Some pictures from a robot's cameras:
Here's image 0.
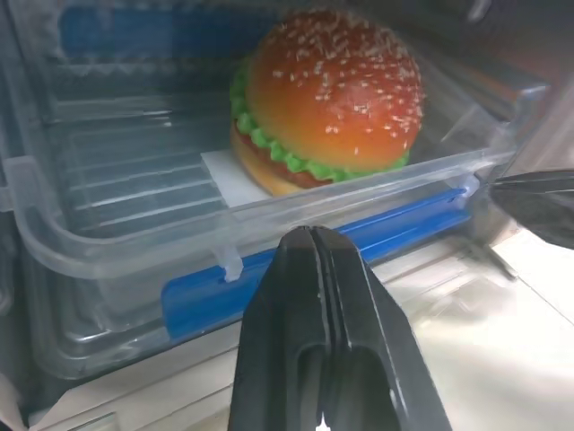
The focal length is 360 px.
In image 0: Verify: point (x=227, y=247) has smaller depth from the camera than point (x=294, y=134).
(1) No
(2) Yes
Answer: 2
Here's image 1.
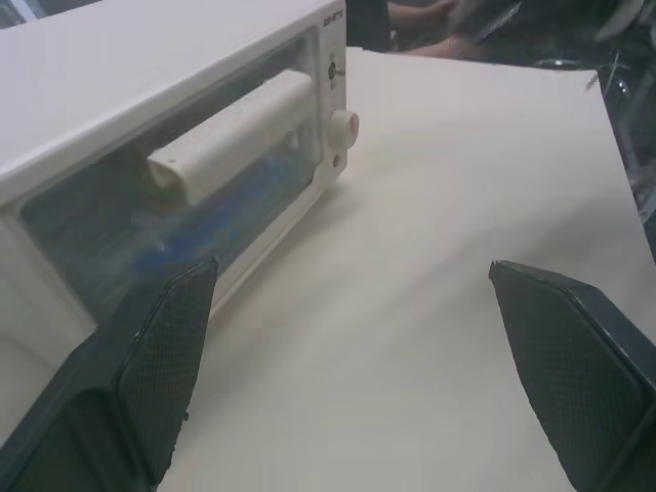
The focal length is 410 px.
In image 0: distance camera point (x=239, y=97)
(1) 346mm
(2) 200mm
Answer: 2
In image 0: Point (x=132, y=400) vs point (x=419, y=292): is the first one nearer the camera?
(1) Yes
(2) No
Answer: 1
